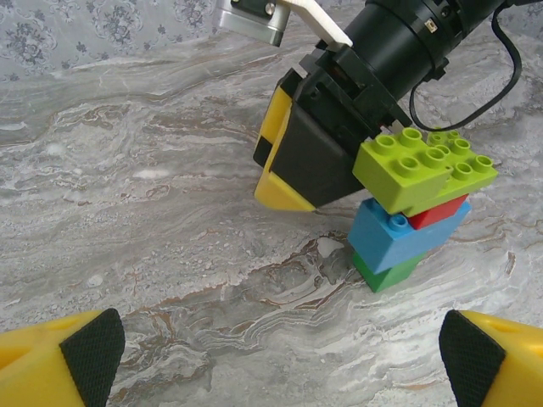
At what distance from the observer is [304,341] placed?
222 mm

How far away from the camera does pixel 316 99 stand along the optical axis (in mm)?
167

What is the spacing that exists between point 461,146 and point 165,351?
217 millimetres

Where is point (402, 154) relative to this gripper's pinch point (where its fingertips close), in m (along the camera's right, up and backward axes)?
(0.059, 0.058, -0.064)

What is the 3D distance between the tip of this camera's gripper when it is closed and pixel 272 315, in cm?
14.6

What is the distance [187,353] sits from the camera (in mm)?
214

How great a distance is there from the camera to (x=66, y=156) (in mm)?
331

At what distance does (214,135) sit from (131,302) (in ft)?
0.642

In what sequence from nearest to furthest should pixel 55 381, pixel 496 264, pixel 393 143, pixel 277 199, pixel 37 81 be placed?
pixel 55 381
pixel 393 143
pixel 277 199
pixel 496 264
pixel 37 81

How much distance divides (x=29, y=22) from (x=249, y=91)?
11.04 inches

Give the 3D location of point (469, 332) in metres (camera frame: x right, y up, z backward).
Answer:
(0.046, -0.031, -0.079)

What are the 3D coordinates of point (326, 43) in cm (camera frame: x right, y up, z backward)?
(2.9, 9.3, -19.2)

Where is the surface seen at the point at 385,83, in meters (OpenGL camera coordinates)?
(0.063, 0.069, -0.191)

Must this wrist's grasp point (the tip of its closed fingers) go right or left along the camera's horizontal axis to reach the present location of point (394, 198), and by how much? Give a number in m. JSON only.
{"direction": "right", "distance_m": 0.052}

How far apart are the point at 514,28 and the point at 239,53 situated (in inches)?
20.18

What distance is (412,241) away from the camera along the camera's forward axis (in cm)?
19.6

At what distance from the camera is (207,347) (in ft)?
0.712

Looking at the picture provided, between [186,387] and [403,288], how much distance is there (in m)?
0.166

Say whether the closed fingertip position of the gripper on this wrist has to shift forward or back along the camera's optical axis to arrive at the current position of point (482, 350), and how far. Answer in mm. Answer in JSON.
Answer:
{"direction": "back", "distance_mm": 18}

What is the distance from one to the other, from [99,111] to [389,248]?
35.7 centimetres

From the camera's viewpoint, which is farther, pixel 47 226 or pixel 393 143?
pixel 47 226

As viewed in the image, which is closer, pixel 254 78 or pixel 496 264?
pixel 496 264

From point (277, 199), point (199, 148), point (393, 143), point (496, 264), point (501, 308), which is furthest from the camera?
point (199, 148)

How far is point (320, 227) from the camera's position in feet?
0.935

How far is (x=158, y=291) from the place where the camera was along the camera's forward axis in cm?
24.1

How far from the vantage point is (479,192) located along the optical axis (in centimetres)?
32.0

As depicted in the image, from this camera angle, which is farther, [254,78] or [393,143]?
[254,78]
